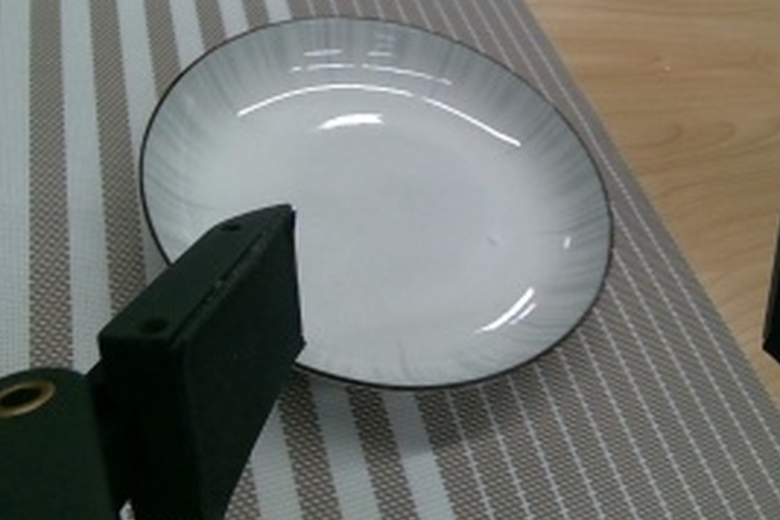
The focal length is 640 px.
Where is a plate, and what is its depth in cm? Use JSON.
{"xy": [372, 194], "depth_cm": 27.0}
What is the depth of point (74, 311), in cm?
20.4
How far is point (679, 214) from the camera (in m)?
0.33
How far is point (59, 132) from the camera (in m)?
0.24
